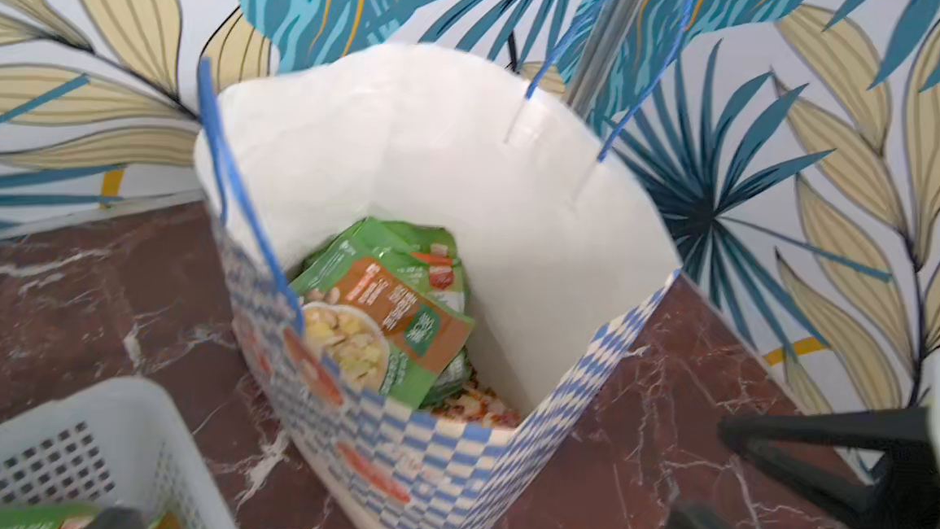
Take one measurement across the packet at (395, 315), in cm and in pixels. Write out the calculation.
True span ≈ 15.8 cm
Opposite edges: (317, 254), (453, 361)
Apparent span = √((453 - 317)² + (361 - 254)²) = 173 px
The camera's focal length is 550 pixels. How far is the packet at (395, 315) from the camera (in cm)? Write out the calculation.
Distance from the camera = focal length × true span / apparent span = 550 × 15.8 / 173 = 50.2 cm
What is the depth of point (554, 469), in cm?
51.5
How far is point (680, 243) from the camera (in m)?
0.79
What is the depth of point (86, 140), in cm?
56.7
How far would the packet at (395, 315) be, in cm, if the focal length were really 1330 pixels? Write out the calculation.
Distance from the camera = focal length × true span / apparent span = 1330 × 15.8 / 173 = 121.5 cm
